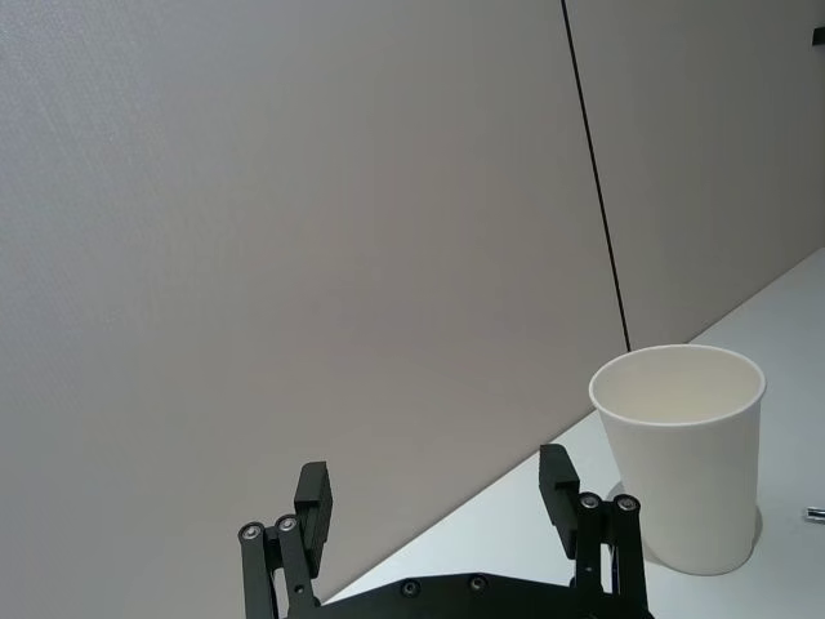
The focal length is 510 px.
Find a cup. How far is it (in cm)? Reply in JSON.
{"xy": [677, 406], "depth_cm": 31.2}
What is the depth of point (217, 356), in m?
0.30
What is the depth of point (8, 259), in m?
0.24
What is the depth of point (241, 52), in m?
0.29
